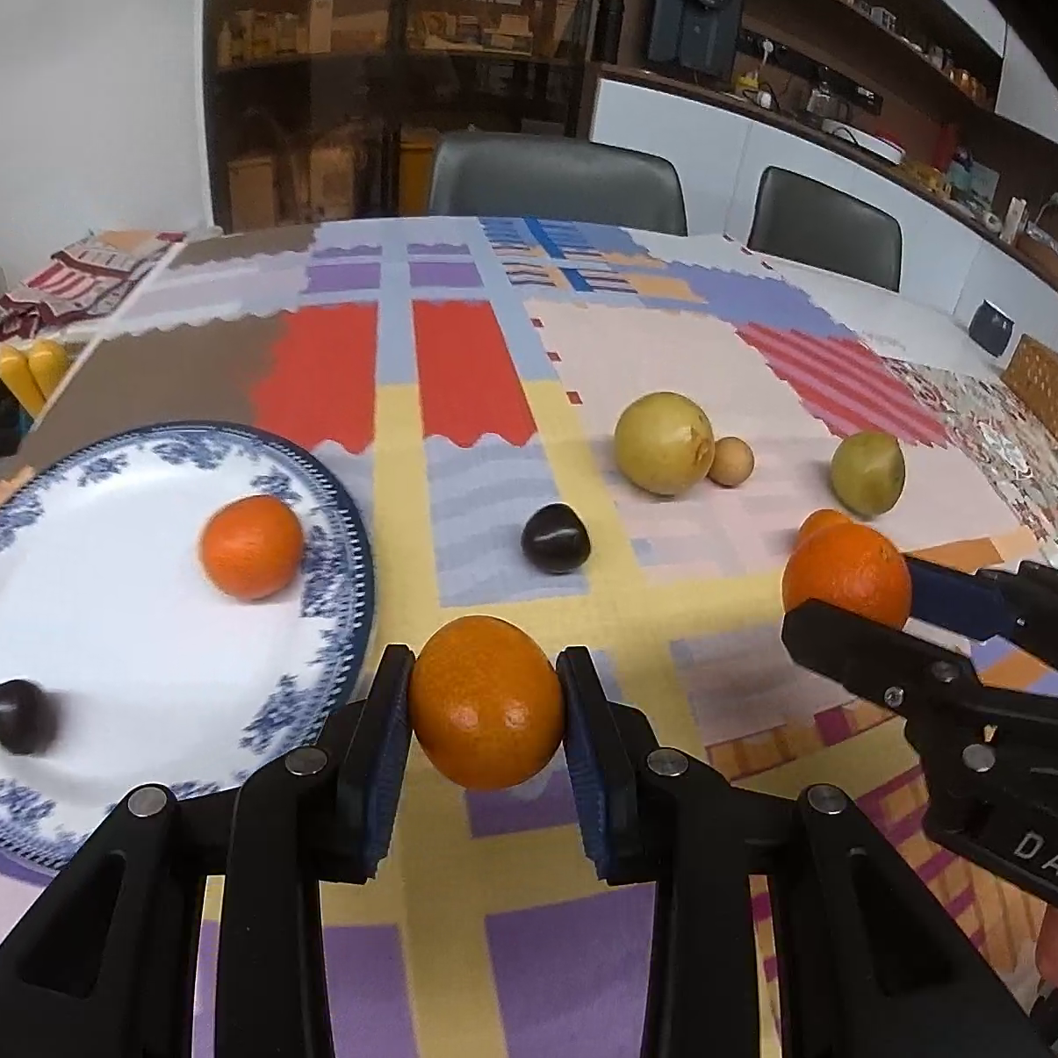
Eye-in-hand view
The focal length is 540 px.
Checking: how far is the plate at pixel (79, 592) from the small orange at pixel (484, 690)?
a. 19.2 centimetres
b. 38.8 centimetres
a
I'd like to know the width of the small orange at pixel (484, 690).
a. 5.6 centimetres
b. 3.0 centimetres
b
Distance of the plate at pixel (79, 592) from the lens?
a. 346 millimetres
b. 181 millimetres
b
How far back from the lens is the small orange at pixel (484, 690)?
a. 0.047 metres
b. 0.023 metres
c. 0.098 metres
c
